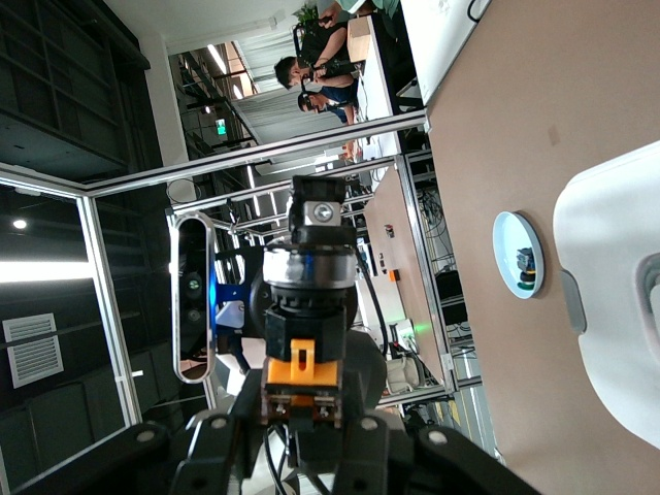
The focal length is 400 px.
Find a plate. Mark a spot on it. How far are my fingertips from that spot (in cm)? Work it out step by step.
Where the fingertips would meet: at (306, 394), depth ≈ 16.4 cm
Plate: at (514, 234), depth ≈ 81.5 cm
Ahead = object depth - fingertip depth = 81.5 - 16.4 = 65.1 cm
Right of the fingertips ≈ 38.3 cm
Down from the fingertips ≈ -9.0 cm
Distance = √(ahead² + right² + down²) = √(65.1² + 38.3² + (-9.0)²) = 76.1 cm
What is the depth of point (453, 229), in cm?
127.3
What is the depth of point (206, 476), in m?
0.089
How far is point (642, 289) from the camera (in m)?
0.299
